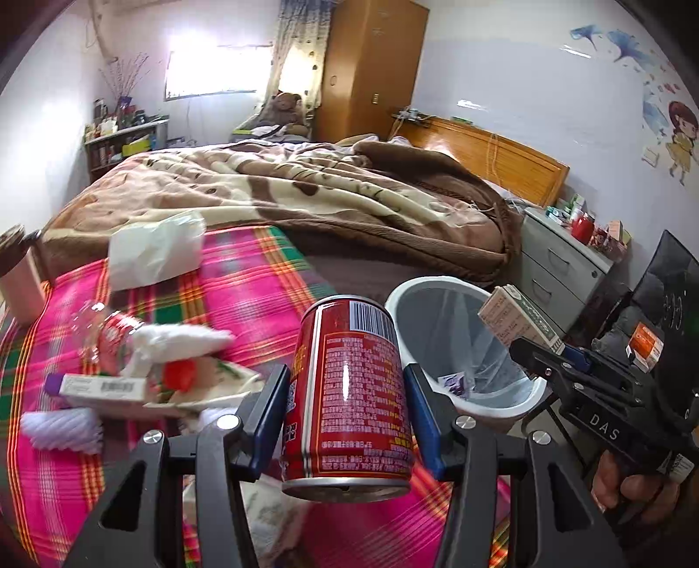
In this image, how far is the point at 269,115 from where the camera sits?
1912 millimetres

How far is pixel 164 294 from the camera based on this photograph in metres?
0.280

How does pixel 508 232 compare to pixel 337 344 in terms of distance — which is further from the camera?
pixel 508 232

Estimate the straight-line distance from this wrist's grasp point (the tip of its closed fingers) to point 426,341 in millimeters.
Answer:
318

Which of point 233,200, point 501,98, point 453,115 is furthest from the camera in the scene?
point 453,115

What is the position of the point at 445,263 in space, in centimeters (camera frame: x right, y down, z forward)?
(26.1, -10.1, 66.5)

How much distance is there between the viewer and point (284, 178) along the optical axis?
0.787 m

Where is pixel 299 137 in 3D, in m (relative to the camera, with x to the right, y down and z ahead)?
(-0.407, -1.431, 2.006)

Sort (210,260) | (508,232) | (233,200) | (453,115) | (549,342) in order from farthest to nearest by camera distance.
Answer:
(453,115) → (508,232) → (233,200) → (210,260) → (549,342)

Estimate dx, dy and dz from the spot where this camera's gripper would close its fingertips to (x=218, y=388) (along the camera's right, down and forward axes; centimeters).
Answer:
(-10.3, 3.6, 6.4)

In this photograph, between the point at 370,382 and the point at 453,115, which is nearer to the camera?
the point at 370,382

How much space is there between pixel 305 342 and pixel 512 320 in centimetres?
14.9

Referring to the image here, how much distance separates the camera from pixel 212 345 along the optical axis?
0.210m

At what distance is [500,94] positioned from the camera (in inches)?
41.71

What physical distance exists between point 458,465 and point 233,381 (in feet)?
0.589

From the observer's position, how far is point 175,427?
173 millimetres

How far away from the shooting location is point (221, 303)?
0.943 ft

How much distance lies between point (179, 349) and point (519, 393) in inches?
15.32

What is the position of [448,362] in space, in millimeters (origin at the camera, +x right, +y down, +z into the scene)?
(180, 107, 443)

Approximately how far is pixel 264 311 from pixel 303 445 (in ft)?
0.758

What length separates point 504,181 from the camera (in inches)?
44.95

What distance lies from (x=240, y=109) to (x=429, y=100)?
1652 mm

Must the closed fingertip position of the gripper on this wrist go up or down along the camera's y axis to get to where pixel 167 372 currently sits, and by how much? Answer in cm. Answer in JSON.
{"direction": "down", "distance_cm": 2.0}

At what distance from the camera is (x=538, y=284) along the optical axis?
815mm

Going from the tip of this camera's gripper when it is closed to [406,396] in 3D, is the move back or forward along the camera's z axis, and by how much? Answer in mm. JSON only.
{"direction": "back", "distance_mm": 32}

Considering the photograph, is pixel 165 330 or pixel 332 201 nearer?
pixel 165 330

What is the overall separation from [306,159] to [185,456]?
1059 mm
